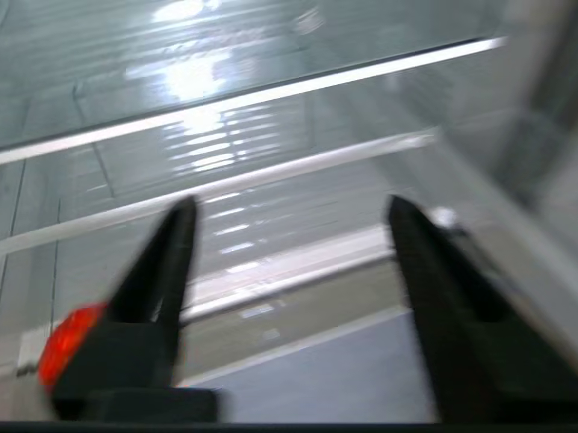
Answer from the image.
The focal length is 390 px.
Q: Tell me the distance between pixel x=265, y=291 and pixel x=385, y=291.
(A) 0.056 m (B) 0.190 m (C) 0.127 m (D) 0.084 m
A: (C)
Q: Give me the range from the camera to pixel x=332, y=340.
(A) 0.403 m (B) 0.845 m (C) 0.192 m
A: (A)
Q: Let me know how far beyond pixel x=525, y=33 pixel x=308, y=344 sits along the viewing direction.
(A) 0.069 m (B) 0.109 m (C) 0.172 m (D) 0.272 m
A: (B)
